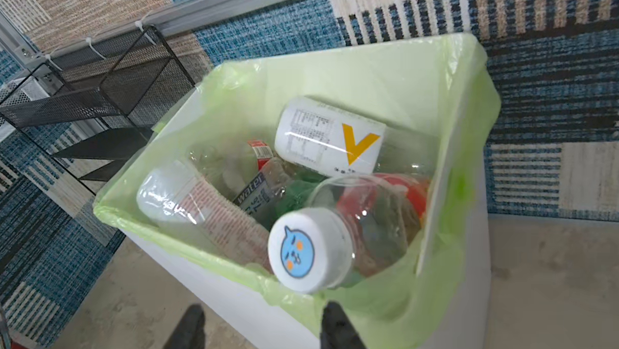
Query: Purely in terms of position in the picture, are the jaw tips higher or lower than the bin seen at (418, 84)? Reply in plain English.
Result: In the picture, the jaw tips appear lower than the bin seen at (418, 84).
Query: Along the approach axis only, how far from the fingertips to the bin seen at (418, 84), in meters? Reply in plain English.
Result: The remaining forward travel before the fingers are even with the bin seen at (418, 84) is 0.22 m.
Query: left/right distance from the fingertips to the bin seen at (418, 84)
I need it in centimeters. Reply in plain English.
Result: Measured sideways from the fingers, the position of the bin seen at (418, 84) is 13 cm right.
